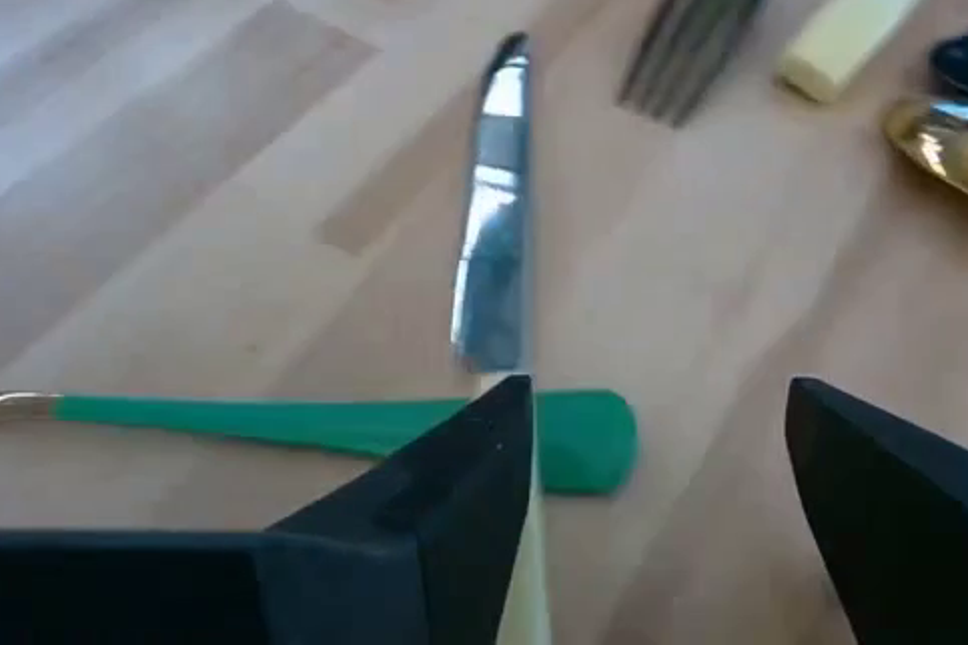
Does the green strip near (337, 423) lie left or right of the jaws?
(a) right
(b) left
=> b
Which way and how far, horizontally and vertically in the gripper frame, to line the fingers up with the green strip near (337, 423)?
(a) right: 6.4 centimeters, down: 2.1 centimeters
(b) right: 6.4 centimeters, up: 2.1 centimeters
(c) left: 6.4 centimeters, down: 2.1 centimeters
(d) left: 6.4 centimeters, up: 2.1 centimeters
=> c
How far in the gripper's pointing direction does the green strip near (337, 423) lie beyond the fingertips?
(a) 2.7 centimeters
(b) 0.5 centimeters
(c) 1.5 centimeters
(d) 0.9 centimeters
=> a
